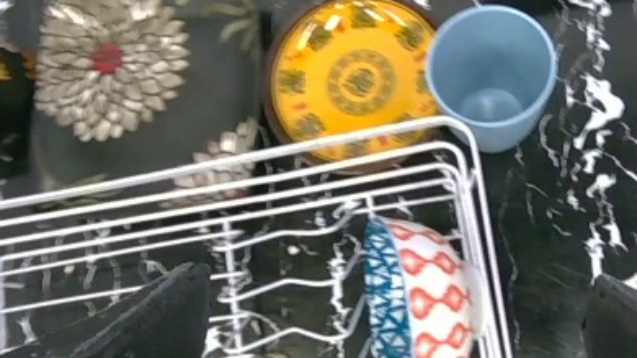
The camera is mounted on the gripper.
side shift to align with the light blue cup: 2.7 in right
the yellow plate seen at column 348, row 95 left/right of gripper: left
